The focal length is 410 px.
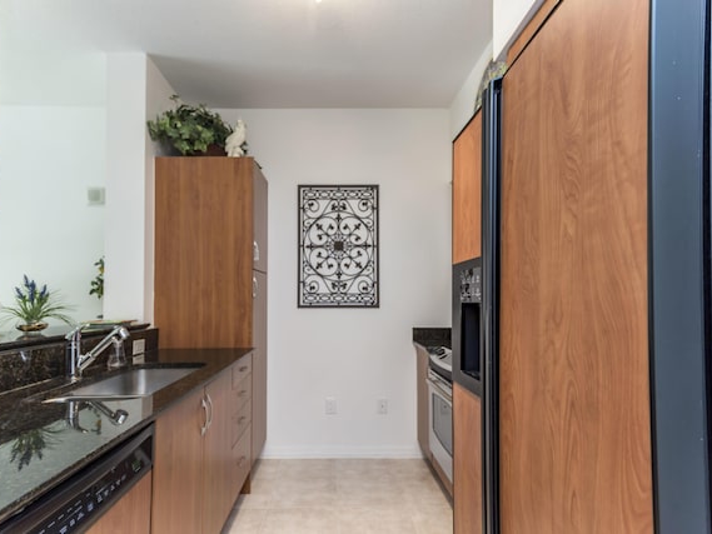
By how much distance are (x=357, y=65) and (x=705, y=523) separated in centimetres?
260

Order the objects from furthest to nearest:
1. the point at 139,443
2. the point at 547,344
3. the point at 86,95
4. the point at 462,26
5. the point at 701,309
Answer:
the point at 86,95 > the point at 462,26 > the point at 139,443 > the point at 547,344 > the point at 701,309

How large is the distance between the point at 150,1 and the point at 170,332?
173 centimetres

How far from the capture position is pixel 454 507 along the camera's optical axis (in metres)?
1.42

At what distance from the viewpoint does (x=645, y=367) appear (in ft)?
1.50

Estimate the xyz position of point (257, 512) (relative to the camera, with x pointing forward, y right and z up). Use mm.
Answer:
(2303, -551, -1369)

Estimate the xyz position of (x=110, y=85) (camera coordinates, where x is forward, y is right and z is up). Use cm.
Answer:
(237, -140, 104)

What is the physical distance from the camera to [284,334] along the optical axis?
3078 millimetres

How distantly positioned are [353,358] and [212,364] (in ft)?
4.37

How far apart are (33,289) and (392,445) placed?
2.43 metres

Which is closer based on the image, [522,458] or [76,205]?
[522,458]

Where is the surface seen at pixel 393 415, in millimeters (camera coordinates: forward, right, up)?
(3064, 281, -1112)

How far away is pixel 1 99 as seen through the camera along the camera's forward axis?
2835 millimetres

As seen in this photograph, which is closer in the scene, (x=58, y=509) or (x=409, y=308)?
(x=58, y=509)

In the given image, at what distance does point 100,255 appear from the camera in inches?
115

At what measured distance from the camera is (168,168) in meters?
2.50

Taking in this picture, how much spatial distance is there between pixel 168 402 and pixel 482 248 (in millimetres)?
1028

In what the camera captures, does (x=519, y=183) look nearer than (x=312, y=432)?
Yes

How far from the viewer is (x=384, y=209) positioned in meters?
3.12

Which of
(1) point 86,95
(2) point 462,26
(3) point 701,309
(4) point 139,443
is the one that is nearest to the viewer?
(3) point 701,309

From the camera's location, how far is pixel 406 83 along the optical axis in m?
2.74

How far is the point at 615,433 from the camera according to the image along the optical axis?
512 millimetres

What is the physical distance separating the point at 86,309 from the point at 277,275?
130 centimetres
